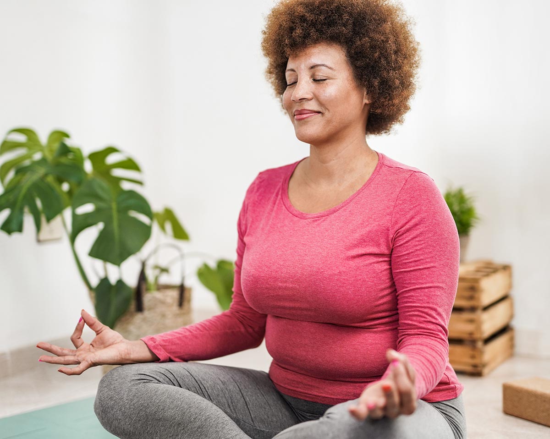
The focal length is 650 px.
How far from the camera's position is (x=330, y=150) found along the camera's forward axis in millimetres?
1330

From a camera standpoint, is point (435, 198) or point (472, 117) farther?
point (472, 117)

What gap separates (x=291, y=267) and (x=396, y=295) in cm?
20

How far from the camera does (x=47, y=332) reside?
256 centimetres

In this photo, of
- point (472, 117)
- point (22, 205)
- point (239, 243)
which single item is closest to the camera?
point (239, 243)

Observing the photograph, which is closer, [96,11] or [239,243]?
[239,243]

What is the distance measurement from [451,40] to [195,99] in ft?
4.19

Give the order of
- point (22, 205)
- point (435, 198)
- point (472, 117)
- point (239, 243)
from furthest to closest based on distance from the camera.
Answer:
1. point (472, 117)
2. point (22, 205)
3. point (239, 243)
4. point (435, 198)

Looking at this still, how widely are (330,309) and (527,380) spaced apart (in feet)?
3.43

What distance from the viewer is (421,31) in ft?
8.82

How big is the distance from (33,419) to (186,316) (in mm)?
665

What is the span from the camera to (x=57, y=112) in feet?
8.61

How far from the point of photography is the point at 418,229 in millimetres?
1155

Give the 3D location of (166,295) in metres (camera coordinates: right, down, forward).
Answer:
(-0.39, 0.28, 2.35)

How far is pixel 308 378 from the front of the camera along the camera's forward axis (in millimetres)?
1283

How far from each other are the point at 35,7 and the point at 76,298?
1.17 meters

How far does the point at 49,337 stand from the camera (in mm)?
2572

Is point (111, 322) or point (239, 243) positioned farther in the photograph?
point (111, 322)

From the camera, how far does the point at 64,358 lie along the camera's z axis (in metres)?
1.28

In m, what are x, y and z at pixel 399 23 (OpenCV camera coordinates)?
(0.26, -0.41, 1.36)

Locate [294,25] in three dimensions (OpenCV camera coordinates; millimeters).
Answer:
(40, -407, 1359)

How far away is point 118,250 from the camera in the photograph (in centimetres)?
204

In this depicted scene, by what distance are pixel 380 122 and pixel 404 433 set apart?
0.71 metres
